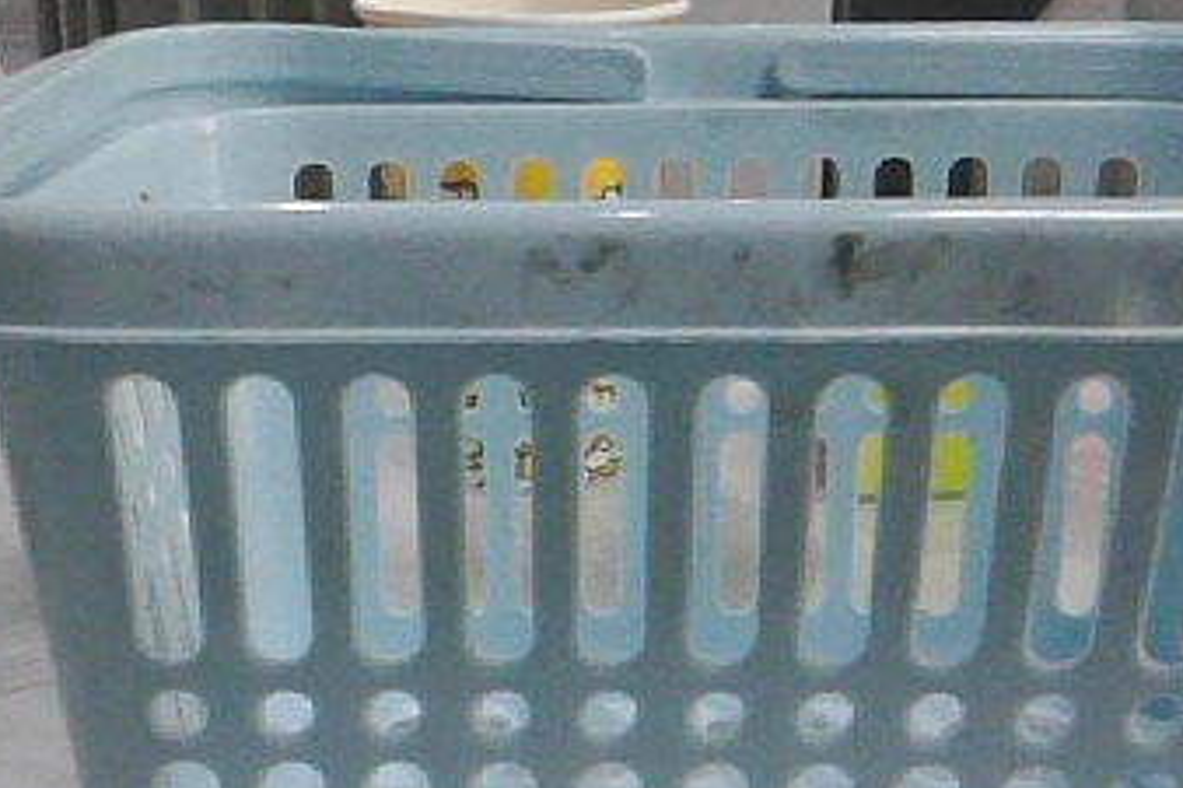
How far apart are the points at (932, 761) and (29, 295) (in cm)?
16.8
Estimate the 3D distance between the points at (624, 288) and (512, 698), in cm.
8.4
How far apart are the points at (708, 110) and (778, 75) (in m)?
0.021
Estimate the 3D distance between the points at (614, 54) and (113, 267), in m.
0.235
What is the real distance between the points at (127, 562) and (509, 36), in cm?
21.7
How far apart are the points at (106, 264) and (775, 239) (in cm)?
9.6
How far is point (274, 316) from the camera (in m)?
0.250
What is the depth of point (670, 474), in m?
0.281
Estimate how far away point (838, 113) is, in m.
0.448
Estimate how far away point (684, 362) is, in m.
0.272
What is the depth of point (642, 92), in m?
0.450
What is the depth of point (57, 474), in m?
0.288
